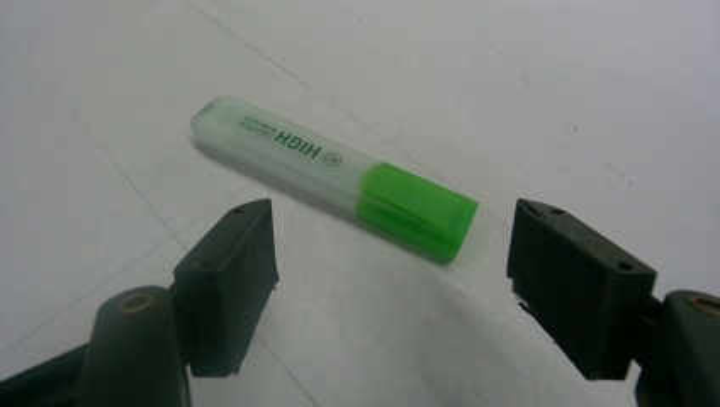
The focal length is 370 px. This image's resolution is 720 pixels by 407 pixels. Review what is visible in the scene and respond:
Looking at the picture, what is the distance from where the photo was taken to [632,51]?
0.21m

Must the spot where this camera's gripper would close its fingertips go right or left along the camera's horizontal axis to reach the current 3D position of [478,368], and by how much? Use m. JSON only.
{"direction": "right", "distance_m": 0.029}

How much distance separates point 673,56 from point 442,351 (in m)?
0.23

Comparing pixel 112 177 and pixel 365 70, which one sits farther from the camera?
pixel 365 70

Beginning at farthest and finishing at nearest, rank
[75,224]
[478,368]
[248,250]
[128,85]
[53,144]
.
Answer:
[128,85] > [53,144] > [75,224] > [478,368] > [248,250]

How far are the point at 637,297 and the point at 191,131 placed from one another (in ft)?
0.56

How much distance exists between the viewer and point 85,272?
0.13m

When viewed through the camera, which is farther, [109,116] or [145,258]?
[109,116]

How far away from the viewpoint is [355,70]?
0.637ft

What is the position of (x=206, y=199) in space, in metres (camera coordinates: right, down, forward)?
(-0.061, -0.002, 0.147)

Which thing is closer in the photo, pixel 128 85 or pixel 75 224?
pixel 75 224

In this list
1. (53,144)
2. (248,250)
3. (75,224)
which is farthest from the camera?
(53,144)

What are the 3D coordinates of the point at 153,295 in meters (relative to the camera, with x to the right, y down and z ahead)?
(-0.037, 0.017, 0.066)

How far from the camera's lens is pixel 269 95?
181 millimetres

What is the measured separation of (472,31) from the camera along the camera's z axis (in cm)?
21.9

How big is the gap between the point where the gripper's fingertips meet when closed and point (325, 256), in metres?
0.03

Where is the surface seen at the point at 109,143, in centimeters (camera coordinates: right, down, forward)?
(-11.0, -2.7, 16.1)

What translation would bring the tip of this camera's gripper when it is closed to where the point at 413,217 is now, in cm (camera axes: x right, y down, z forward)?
(1.0, -0.3, 1.8)

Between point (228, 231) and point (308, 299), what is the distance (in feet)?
0.18

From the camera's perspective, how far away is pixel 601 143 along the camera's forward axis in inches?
6.78

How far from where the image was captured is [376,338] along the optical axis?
0.12 meters

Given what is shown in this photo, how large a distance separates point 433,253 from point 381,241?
0.79 inches

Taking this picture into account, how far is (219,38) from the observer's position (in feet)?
0.68

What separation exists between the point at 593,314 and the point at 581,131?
0.443ft

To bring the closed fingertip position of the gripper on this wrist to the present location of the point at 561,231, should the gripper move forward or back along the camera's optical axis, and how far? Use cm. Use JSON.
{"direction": "back", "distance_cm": 3.3}

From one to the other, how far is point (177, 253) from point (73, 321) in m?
0.04

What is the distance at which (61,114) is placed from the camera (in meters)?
0.17
